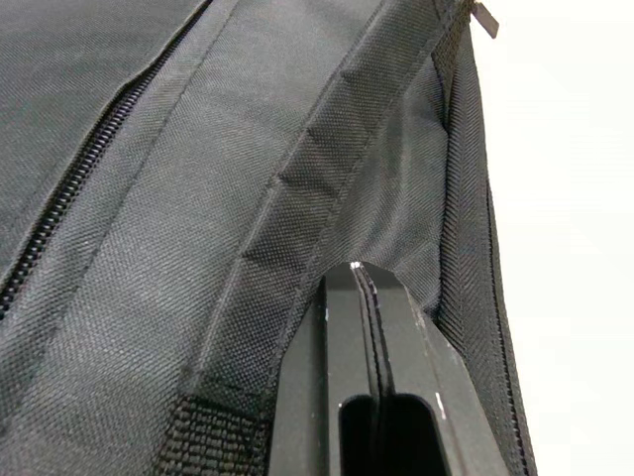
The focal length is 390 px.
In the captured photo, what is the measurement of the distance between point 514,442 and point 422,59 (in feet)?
0.339

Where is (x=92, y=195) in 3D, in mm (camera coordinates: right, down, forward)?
(-48, -9, 81)

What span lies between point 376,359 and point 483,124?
0.346 ft

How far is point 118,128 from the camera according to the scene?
9.3 centimetres

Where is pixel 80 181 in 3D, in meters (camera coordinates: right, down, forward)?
(-0.051, -0.012, 0.083)

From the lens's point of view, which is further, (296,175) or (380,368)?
(296,175)

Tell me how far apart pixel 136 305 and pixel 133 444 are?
2.4cm

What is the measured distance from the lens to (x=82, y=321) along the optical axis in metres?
0.071

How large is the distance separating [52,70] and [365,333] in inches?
4.31

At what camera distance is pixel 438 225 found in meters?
0.114

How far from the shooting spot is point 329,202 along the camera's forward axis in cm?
9.9

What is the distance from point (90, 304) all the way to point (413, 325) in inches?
2.36

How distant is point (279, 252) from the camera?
87 mm

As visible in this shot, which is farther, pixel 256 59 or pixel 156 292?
pixel 256 59

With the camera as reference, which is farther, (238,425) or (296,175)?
(296,175)

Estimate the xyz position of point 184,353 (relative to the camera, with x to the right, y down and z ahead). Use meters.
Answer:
(-0.025, 0.021, 0.072)

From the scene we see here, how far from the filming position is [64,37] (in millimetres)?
114

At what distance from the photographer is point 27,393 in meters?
0.064

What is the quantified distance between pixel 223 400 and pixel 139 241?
36mm

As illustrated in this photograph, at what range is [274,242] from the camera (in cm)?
8.8

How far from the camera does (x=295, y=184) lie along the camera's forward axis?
95mm
